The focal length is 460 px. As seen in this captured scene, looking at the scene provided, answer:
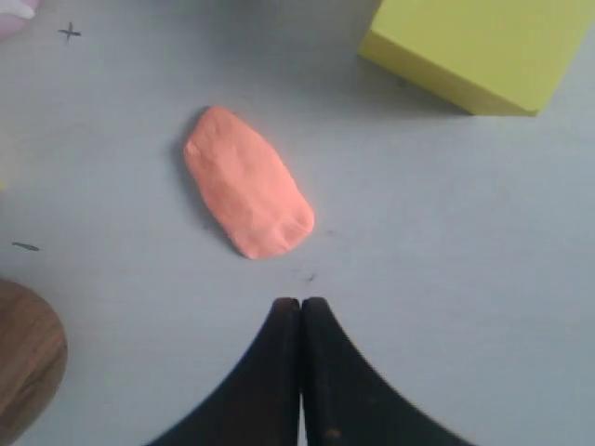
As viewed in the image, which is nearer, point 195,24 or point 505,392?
point 195,24

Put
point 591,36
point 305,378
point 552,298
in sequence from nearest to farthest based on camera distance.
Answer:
point 305,378, point 591,36, point 552,298

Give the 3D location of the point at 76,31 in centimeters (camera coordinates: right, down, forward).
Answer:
(-9.9, -7.8, 20.9)

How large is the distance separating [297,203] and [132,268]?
9.0cm

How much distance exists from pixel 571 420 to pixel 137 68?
276 mm

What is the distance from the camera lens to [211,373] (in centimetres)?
24.0

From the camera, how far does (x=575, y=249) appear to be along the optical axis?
21.9 cm

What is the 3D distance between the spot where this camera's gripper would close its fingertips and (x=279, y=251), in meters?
0.10

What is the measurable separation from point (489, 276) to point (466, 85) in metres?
0.10

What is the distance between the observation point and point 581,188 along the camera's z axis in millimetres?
214

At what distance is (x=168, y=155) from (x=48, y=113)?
0.192 feet

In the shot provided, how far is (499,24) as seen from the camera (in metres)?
0.15

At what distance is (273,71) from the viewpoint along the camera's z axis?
20.9 centimetres

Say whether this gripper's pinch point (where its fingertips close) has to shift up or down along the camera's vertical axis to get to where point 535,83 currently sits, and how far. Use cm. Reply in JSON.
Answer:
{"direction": "up", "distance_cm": 7.3}

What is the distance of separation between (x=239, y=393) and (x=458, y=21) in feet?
0.43

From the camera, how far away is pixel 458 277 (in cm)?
22.4

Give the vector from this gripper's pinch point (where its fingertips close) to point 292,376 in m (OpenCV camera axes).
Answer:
(-0.002, -0.003, -0.038)

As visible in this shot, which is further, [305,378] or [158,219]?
[158,219]

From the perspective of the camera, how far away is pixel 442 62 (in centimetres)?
15.1

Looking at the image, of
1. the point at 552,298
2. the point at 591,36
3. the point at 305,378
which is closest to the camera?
the point at 305,378

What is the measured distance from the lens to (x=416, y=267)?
0.22m

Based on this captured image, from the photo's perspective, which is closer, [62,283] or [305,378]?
[305,378]

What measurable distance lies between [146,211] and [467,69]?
15.6cm

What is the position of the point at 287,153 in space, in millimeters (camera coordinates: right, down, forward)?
(-4, -24, 216)

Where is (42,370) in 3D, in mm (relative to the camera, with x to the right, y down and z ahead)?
(-108, 71, 197)

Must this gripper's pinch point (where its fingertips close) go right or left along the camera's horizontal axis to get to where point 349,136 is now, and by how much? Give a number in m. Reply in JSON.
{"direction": "right", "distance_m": 0.023}

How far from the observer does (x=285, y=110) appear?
0.21m
